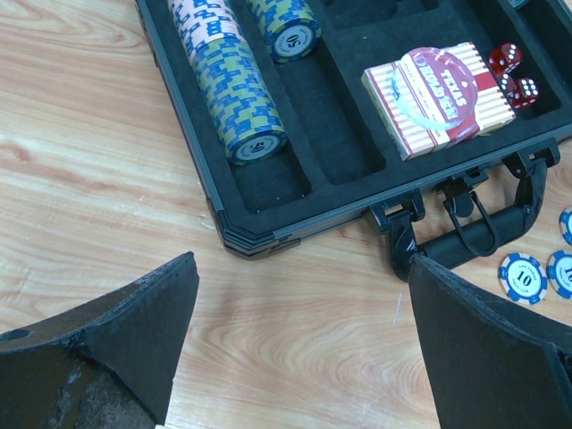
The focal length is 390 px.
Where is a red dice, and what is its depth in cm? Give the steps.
Pixel: (524, 96)
Edge pixels: (524, 79), (524, 108)
Span in the image = 108 - 79 = 29 px
True span ≈ 2.2 cm
Distance from the camera = focal length * true span / span in the image = 390 * 2.2 / 29 = 29.6 cm
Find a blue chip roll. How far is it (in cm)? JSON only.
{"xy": [284, 17], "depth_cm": 24.6}
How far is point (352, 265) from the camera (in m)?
0.274
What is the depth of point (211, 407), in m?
0.231
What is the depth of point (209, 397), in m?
0.233
